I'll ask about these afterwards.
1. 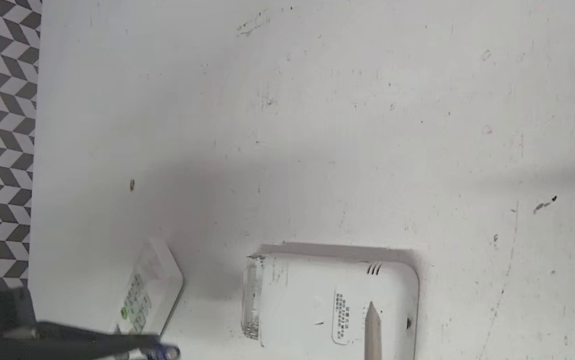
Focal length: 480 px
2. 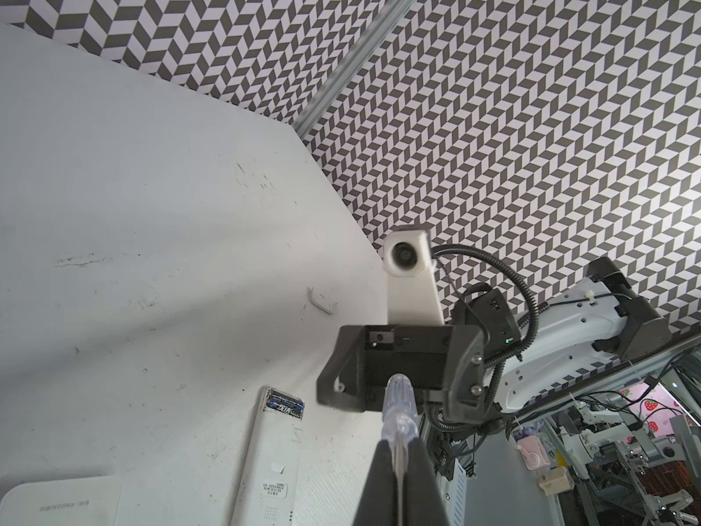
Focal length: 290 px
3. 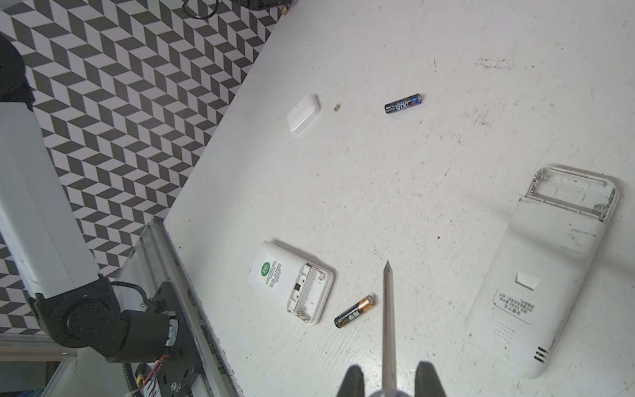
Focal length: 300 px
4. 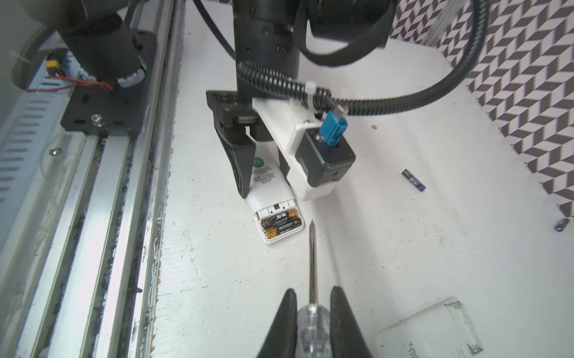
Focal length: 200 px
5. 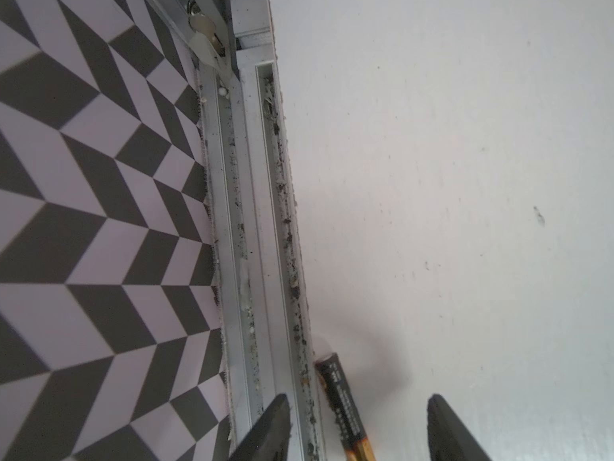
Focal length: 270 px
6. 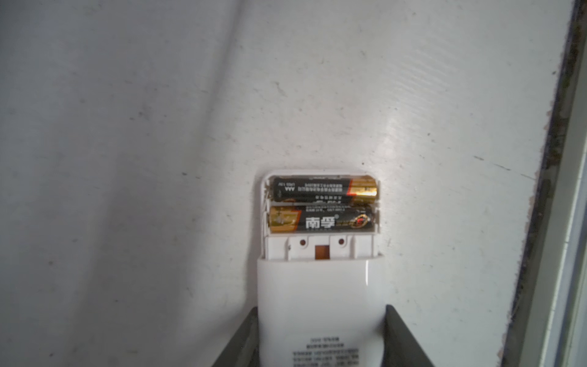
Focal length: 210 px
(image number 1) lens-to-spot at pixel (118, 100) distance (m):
0.529
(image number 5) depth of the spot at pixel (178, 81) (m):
0.211
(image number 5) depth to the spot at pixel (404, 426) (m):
0.099
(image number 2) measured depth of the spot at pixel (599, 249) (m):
0.631
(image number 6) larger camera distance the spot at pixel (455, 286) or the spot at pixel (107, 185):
spot at pixel (455, 286)
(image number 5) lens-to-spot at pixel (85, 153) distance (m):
0.135
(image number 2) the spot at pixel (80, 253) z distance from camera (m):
0.309
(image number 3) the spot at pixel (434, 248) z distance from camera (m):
0.240
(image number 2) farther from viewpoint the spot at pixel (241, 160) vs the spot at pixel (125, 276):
spot at pixel (241, 160)
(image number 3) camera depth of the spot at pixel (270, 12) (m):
0.713
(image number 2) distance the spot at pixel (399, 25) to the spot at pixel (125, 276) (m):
0.743
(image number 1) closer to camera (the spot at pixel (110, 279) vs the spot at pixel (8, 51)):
spot at pixel (110, 279)
